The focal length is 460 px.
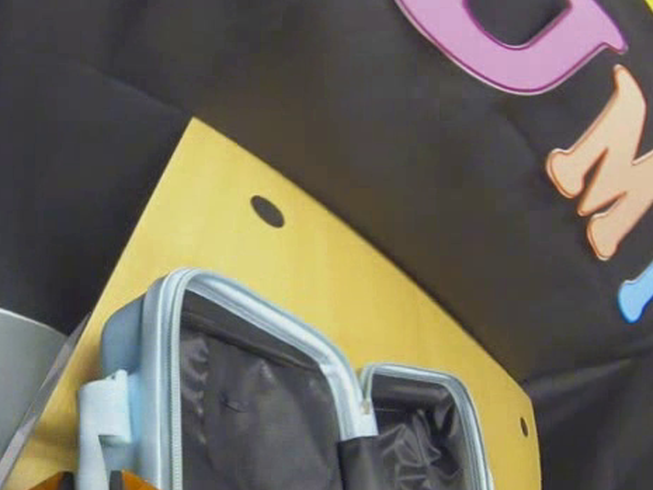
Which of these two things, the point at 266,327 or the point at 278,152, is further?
the point at 278,152

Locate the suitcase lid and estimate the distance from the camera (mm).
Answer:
[250,421], 265 mm

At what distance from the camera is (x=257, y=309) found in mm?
278

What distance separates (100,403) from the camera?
0.468 feet

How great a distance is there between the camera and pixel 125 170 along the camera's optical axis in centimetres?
62.9

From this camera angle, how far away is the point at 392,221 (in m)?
0.72

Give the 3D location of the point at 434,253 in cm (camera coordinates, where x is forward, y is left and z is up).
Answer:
(75.6, -18.8, -1.1)

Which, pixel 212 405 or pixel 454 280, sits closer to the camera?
pixel 212 405

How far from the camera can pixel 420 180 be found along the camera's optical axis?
2.193 ft

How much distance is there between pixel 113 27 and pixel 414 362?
0.64 m

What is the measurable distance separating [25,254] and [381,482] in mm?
707

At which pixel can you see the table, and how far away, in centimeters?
[229, 221], 48.4 centimeters

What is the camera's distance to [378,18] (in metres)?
0.51

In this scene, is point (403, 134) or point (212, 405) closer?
point (212, 405)

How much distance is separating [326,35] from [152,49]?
0.23 m

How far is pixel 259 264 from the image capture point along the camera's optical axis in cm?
47.0

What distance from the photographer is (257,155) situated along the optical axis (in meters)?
0.64

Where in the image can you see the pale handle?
(90, 445)

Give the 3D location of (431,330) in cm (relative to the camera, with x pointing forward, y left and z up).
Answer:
(73.0, -18.4, -14.7)

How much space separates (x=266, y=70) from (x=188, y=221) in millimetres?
273
